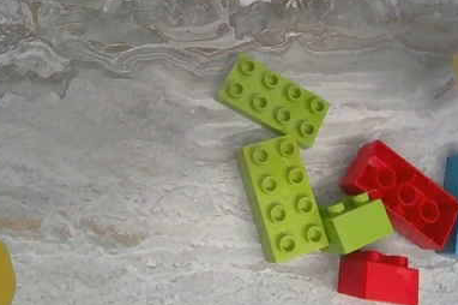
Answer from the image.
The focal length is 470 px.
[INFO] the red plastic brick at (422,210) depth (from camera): 0.276m
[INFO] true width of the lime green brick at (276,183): 0.034m
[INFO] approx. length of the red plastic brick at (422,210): 0.067m
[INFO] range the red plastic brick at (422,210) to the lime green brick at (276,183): 0.093m
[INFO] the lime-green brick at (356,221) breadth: 0.034m
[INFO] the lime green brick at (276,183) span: 0.063m
